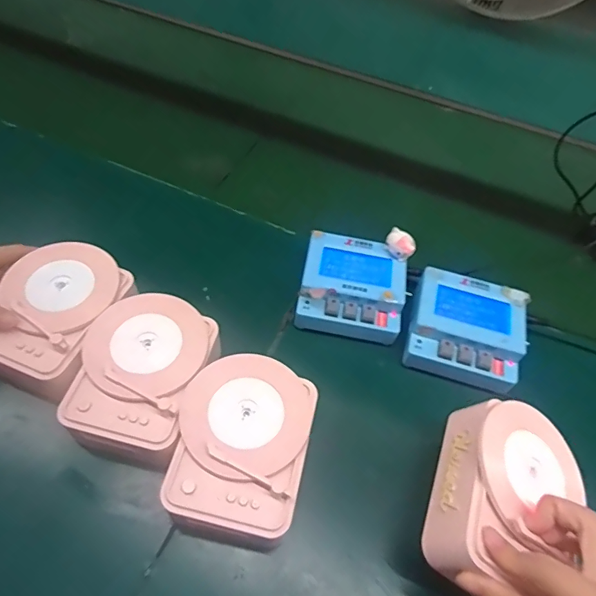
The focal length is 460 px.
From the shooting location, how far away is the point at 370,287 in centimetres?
45.3

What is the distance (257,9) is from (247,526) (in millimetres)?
1306

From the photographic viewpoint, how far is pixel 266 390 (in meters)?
0.375

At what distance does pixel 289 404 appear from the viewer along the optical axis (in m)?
0.369

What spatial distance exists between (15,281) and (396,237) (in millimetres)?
363

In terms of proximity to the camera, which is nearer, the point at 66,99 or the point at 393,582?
the point at 393,582

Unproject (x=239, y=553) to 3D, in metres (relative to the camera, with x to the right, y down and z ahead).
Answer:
(-0.045, 0.194, 0.347)

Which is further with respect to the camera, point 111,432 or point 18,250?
point 18,250

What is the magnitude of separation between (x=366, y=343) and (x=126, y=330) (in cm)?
22.8

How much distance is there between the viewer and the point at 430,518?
321 millimetres

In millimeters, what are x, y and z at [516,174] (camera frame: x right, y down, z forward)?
(409, -230, 878)

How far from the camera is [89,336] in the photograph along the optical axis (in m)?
0.394

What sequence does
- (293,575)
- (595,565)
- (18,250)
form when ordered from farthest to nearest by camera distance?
(18,250), (293,575), (595,565)

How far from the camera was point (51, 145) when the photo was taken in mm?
1066

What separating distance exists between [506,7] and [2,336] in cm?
112.8

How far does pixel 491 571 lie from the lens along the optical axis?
28.0 centimetres

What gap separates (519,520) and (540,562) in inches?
1.16

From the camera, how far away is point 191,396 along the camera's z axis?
0.368 m

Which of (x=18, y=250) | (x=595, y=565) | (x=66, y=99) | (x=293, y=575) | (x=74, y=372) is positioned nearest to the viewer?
(x=595, y=565)

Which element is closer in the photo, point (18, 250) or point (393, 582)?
point (393, 582)

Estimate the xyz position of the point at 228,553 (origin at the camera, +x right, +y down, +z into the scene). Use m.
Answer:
(-0.053, 0.194, 0.347)

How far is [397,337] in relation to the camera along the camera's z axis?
460 mm

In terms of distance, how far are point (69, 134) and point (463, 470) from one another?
42.37 inches
